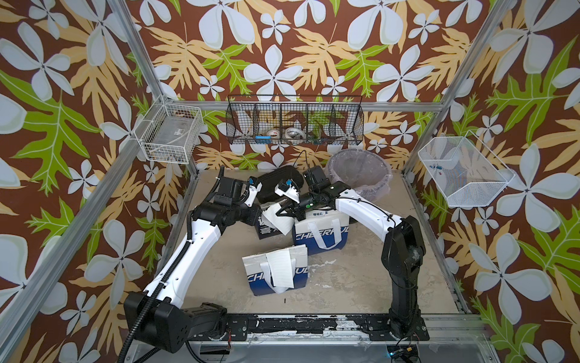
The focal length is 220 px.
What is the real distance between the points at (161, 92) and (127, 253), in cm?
63.7
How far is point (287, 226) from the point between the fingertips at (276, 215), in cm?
6.1
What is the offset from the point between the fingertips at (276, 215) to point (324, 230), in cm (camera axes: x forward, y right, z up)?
-1.7, 17.5, -5.1
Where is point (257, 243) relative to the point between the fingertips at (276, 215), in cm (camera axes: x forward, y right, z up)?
15.0, -8.8, -13.6
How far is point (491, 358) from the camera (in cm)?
70.5
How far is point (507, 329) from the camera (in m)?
0.68
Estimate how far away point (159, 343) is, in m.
0.41
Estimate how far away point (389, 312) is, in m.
0.68
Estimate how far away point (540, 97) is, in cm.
58.9
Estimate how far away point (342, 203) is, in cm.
62.6
